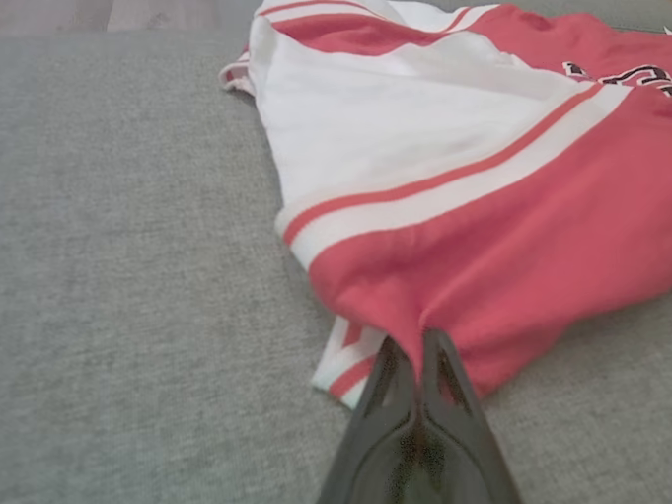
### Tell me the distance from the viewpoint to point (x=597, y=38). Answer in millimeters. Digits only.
268

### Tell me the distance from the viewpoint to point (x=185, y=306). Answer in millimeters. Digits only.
118

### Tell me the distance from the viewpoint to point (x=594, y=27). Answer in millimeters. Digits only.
280

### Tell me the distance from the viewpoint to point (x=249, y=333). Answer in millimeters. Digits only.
111

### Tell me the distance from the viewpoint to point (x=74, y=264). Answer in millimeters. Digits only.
127

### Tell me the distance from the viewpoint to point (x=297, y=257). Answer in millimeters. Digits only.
117

